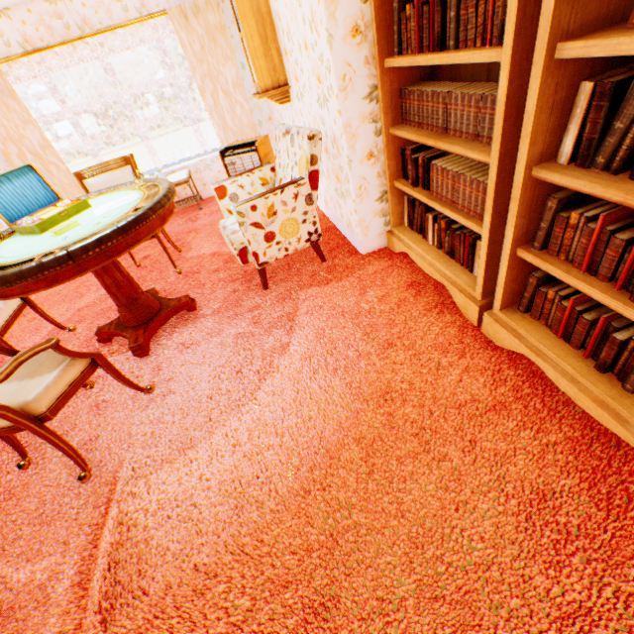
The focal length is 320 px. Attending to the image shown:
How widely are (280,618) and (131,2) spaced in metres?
6.78

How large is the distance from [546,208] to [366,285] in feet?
4.99

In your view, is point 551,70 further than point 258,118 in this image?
No

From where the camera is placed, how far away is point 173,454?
2018 mm

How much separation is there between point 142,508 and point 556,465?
2181 millimetres

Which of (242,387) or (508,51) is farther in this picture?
(242,387)

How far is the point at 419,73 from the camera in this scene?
2.32 meters

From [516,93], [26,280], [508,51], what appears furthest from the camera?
[26,280]

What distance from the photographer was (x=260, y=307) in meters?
2.97

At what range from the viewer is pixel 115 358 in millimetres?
2895

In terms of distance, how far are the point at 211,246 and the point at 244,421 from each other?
2.93m

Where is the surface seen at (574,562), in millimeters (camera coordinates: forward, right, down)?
(1224, 992, 946)

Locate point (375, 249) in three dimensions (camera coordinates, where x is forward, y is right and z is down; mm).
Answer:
(3240, 602, -694)

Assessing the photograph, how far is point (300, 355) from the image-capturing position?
2396 millimetres

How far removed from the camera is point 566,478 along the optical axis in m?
1.42

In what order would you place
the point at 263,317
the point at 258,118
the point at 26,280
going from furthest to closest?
the point at 258,118, the point at 263,317, the point at 26,280

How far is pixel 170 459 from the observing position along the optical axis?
1979 millimetres

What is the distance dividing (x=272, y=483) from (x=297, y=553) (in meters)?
0.35

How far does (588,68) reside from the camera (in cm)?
122

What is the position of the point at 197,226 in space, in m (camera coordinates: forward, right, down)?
(5.02, -1.89, -1.43)

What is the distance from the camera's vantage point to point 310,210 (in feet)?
9.20

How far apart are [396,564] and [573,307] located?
1.45m

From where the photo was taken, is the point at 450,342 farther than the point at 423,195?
No
